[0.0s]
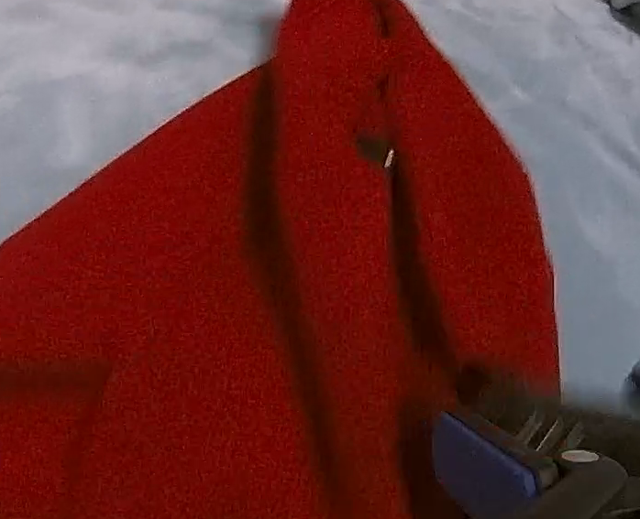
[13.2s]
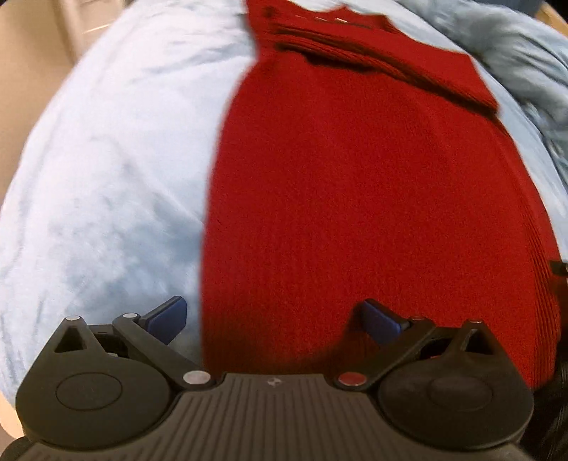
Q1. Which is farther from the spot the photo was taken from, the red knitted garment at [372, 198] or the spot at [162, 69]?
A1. the spot at [162, 69]

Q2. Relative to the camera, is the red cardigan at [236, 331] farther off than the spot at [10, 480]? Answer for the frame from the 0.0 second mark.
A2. yes

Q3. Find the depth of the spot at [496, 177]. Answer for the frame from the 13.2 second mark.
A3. 23.9 centimeters

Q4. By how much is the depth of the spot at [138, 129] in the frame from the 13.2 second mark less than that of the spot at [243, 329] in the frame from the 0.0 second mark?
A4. 14.0 centimeters

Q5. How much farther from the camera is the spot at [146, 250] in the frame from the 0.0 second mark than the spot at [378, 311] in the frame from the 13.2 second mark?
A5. 21.8 centimeters

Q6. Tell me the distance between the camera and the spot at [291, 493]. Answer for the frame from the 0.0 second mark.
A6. 29.7 centimeters

